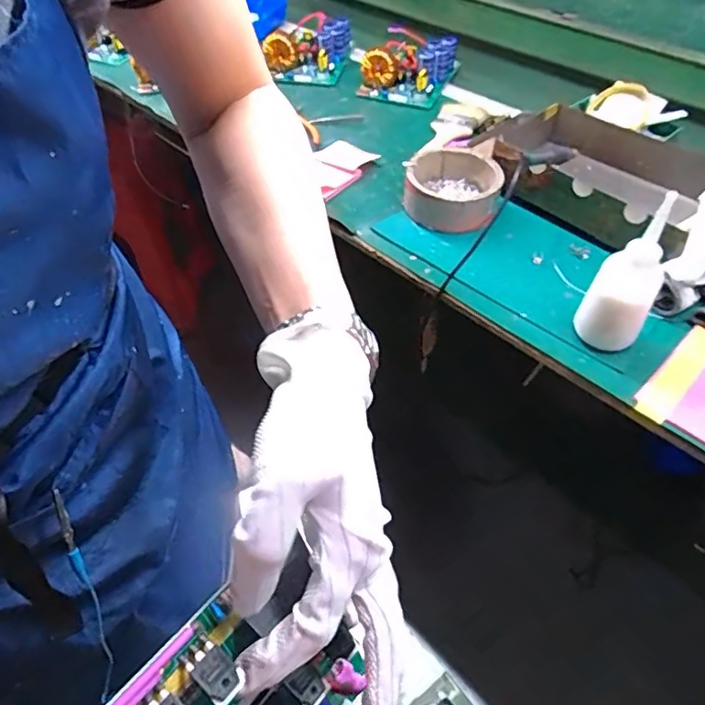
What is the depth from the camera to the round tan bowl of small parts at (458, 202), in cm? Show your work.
Edge pixels: (404, 182), (505, 182)
Real size across the view ≈ 13.5 cm
Size in the image = 505 - 404 = 101 px
Focal length ≈ 550 px
Distance = focal length * real size / size in the image = 550 * 13.5 / 101 = 73.5 cm
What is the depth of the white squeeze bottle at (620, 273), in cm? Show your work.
Edge pixels: (677, 192), (593, 348)
Real size across the view ≈ 17.3 cm
Size in the image = sqrt((677 - 593)^2 + (348 - 192)^2) = 177 px
Distance = focal length * real size / size in the image = 550 * 17.3 / 177 = 53.8 cm
